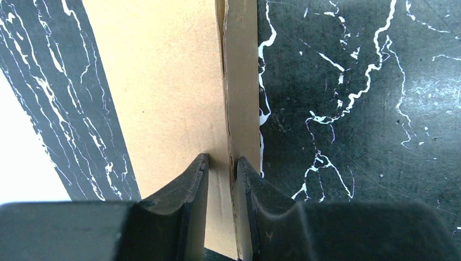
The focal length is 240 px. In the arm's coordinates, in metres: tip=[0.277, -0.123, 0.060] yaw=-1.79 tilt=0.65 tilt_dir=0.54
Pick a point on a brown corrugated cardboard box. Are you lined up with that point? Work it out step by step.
Brown corrugated cardboard box: at (187, 111)
Spot straight below the gripper: (248, 135)
Gap right in the image ≈ -0.016 m
Gap up in the image ≈ 0.033 m
Image right, in the arm's axes = (cos(yaw), sin(yaw)) = (cos(-1.79), sin(-1.79)) = (-0.217, -0.976)
Image up, in the arm's axes = (-sin(yaw), cos(yaw)) = (0.976, -0.217)
Move = gap right × image right + gap up × image up = -0.016 × (-0.217, -0.976) + 0.033 × (0.976, -0.217) = (0.036, 0.008) m
New position = tip + move = (0.277, -0.123) + (0.036, 0.008) = (0.313, -0.115) m
Length of the move = √(0.036² + 0.008²) = 0.037 m
Lined up (within 0.02 m)? 0.037 ≥ 0.02, so no
